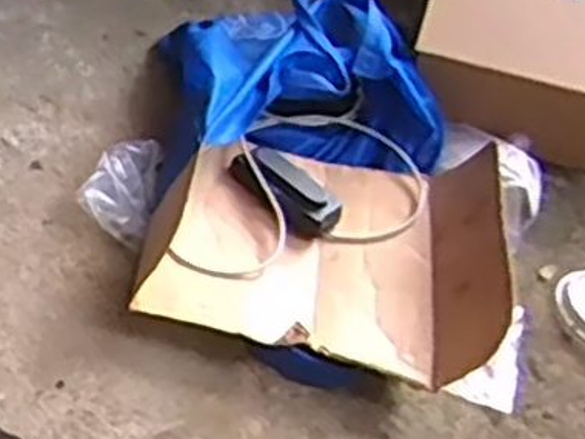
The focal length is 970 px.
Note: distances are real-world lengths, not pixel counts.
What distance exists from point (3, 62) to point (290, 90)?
31.0cm

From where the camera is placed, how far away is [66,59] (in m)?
1.032

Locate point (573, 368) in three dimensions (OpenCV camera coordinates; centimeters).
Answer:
(22.6, 12.1, 92.4)

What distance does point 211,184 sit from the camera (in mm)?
923

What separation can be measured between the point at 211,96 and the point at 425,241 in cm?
23.1

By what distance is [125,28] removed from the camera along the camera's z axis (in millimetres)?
1112

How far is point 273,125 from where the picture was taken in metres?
1.013

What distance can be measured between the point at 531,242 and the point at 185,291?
1.117 ft

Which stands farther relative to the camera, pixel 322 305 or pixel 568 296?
pixel 568 296

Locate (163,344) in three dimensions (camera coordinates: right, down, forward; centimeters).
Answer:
(-10.9, 10.3, 82.2)

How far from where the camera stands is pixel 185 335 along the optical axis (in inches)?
32.51

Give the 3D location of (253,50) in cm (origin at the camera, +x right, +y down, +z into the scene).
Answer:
(-4.2, -18.0, 103.7)

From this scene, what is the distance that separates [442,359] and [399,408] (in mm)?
54

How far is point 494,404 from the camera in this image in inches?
34.55

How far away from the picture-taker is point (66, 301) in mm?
819

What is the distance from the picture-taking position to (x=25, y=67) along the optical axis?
100.8 centimetres

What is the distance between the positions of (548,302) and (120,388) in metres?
0.408

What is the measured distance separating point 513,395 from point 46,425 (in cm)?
38.7

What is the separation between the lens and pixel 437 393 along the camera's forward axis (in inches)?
33.88
